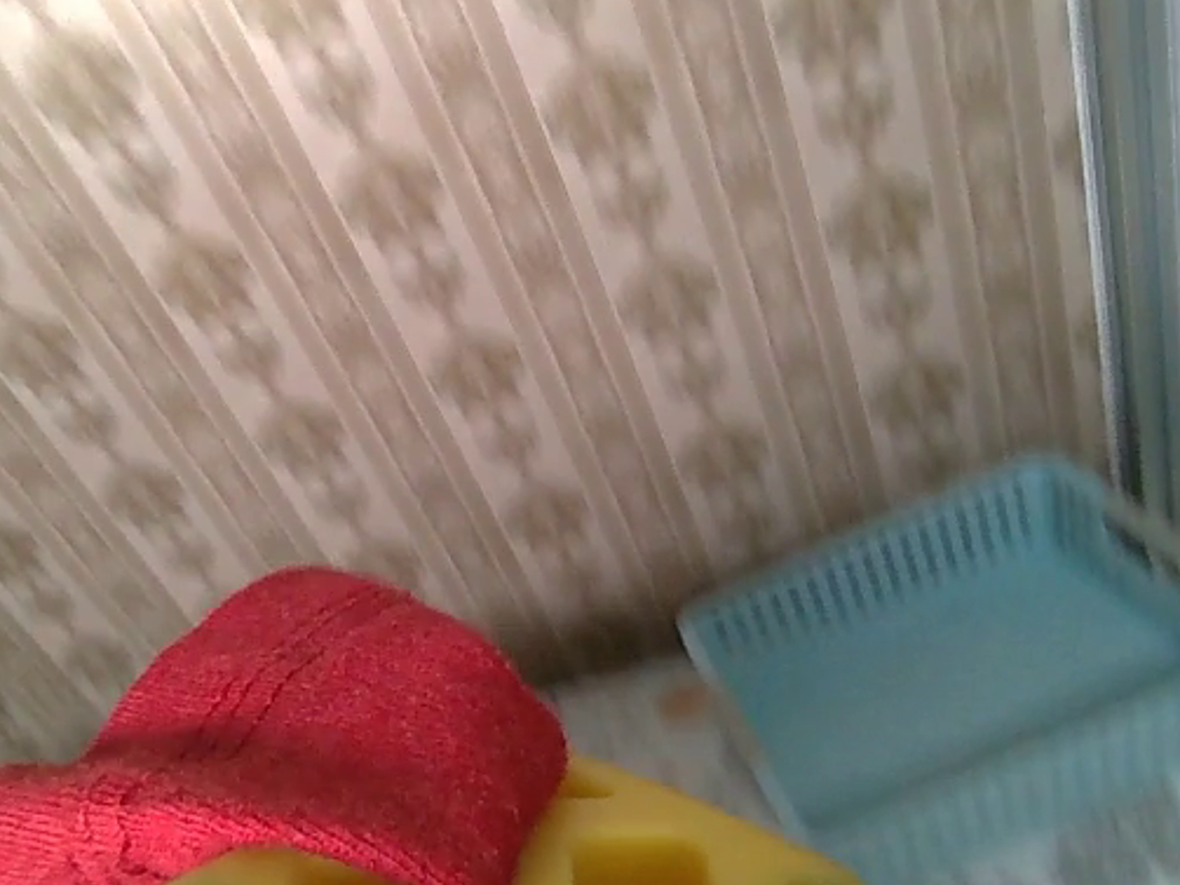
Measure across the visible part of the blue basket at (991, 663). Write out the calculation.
Real size ≈ 22.2 cm
Opposite edges: (915, 505), (1052, 826)
Size in the image = √((1052 − 915)² + (826 − 505)²) = 349 px
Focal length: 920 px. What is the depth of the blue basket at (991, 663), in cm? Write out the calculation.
Depth = focal length × real size / size in the image = 920 × 22.2 / 349 = 58.5 cm
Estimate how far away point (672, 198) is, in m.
0.579
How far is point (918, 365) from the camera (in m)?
0.637
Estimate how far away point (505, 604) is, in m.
0.757
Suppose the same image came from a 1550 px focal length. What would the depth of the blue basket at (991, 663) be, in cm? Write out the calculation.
Depth = focal length × real size / size in the image = 1550 × 22.2 / 349 = 98.6 cm
